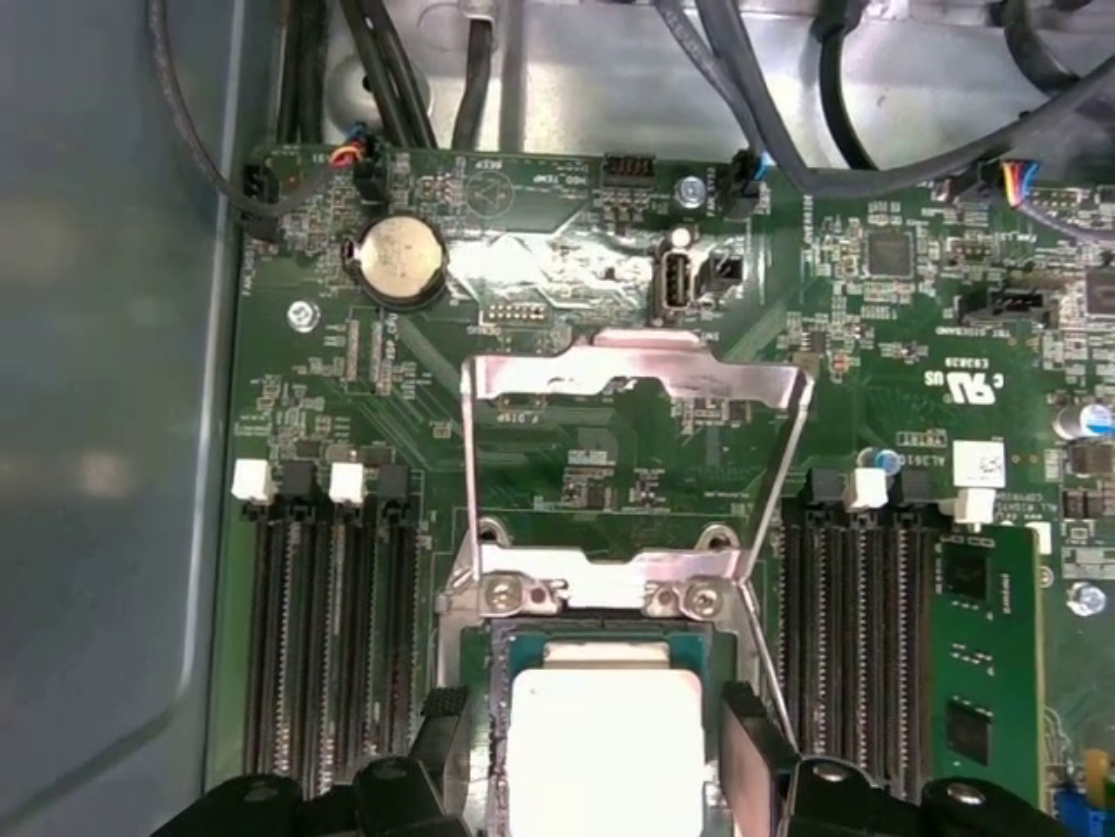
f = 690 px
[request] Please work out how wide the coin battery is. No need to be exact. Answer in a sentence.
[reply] I'd estimate 22 millimeters.
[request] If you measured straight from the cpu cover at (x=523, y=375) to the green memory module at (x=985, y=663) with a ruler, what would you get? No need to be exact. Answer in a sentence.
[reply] The distance is about 119 millimeters.
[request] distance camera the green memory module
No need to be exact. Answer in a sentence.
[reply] I'd say 145 millimeters.
